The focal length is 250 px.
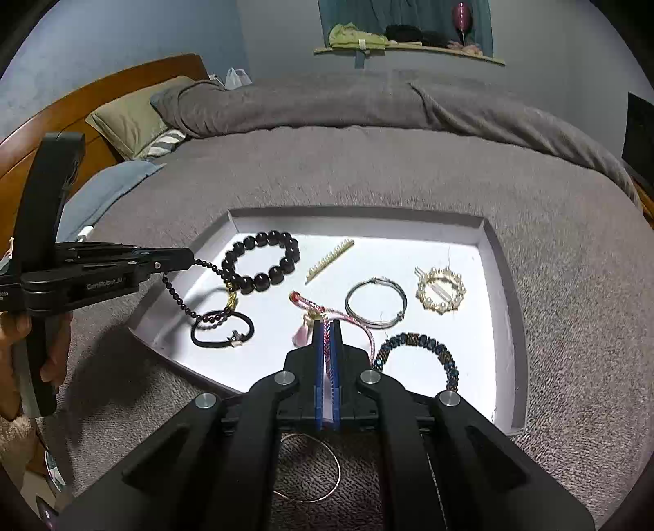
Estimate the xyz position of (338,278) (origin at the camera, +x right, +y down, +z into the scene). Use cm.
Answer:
(1.3, 0.9, 22.2)

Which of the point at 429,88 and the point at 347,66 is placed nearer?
the point at 429,88

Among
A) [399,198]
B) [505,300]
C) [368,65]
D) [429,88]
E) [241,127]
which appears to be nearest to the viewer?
[505,300]

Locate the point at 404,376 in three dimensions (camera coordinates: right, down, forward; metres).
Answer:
(0.052, 0.070, 0.146)

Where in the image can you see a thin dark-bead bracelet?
[180,302]

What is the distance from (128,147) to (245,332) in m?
1.14

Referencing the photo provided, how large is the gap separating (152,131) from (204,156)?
1.754ft

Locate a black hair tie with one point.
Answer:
(223, 331)

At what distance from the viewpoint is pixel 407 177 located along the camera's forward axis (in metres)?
0.35

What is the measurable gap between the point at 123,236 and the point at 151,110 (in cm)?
88.3

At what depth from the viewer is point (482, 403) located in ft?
0.39

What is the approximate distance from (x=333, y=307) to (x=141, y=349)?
189mm

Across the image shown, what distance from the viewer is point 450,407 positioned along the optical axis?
6.1 centimetres

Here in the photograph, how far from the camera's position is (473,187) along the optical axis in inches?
12.28

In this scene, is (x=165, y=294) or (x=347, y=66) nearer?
(x=165, y=294)

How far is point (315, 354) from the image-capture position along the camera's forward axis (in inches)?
3.74

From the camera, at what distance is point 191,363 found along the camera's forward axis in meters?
0.17

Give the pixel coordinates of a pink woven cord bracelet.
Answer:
[323, 313]

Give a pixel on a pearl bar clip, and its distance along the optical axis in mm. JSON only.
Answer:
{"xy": [329, 262], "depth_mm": 239}

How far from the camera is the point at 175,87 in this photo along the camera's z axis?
810 millimetres

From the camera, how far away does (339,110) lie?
60.4 cm

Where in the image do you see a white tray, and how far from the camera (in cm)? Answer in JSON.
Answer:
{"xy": [497, 262], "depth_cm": 17.1}

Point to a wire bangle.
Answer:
[376, 302]
